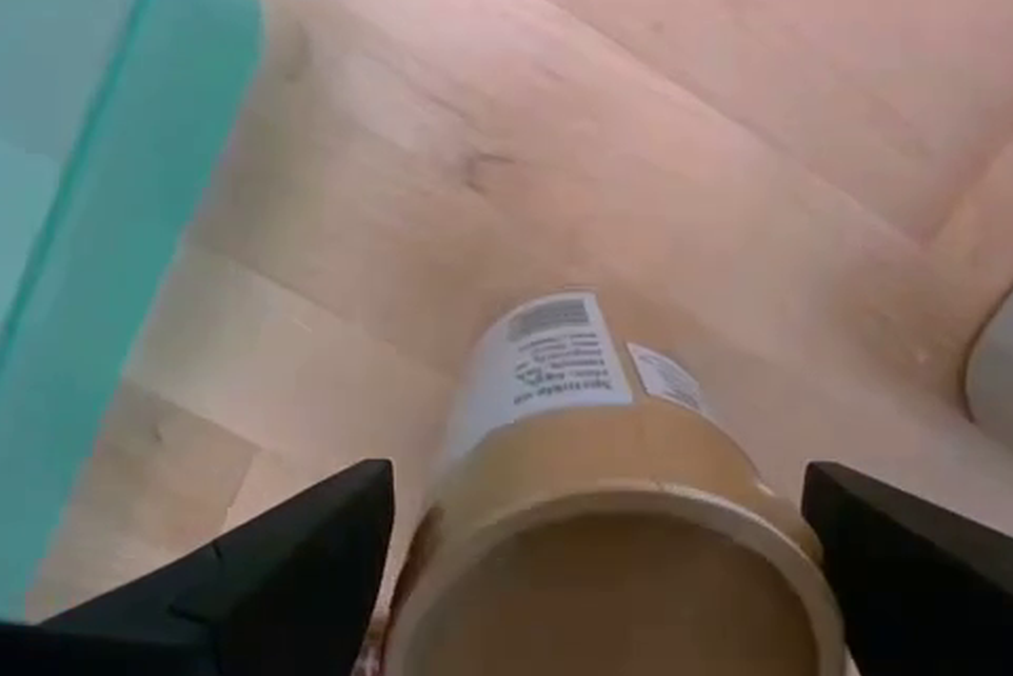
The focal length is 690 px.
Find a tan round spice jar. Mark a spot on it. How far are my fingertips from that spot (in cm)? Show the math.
Where the fingertips would meet: pixel (601, 484), depth ≈ 10.9 cm
Tan round spice jar: pixel (599, 552), depth ≈ 8.5 cm
Forward = object depth - fingertip depth = 8.5 - 10.9 = -2.4 cm
Right of the fingertips ≈ -0.3 cm
Down from the fingertips ≈ 0.5 cm
Distance = √(forward² + right² + down²) = √((-2.4)² + (-0.3)² + 0.5²) = 2.5 cm
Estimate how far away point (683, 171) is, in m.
0.17
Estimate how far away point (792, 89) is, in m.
0.16
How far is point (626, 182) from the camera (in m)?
0.17
